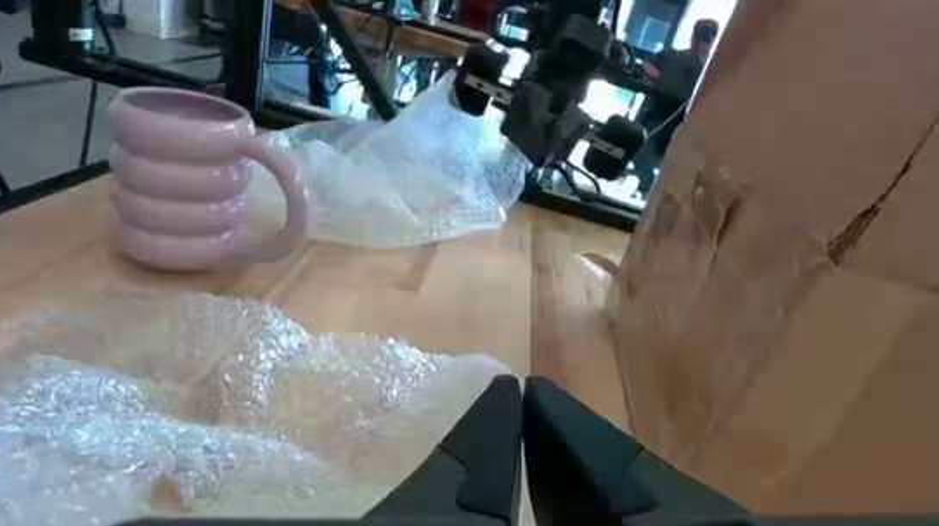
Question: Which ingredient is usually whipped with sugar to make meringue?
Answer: Egg whites

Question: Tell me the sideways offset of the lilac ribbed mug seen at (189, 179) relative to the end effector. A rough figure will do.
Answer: Left 19 cm

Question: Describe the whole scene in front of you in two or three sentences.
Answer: A pink mug with a ribbed body stands on a wooden tabletop, with clear bubble wrap in front of it and more behind it. A worn cardboard box is on the right, and the black fingers of a gripper reach in from the bottom. In the background there are black frame bars, another dark robotic device and a person near bright windows.

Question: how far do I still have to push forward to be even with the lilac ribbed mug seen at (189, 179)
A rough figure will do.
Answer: 26 cm

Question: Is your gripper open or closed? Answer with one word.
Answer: Closed

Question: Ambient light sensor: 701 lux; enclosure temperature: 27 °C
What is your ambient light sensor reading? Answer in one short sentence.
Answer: The ambient light sensor reads 701 lux.

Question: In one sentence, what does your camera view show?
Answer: It shows a wooden table with a pink mug, sheets of bubble wrap and a cardboard box, seen from above the gripper's black fingers.

